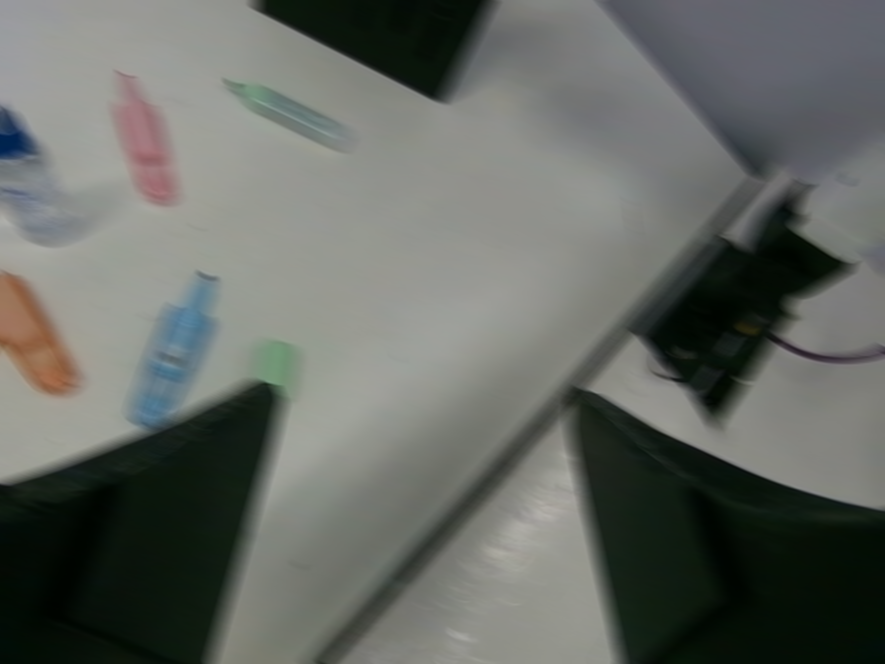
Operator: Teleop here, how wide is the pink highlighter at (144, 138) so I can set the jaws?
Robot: 1.0 in
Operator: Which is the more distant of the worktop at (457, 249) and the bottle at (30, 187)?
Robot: The worktop
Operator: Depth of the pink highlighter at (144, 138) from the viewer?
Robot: 15.6 in
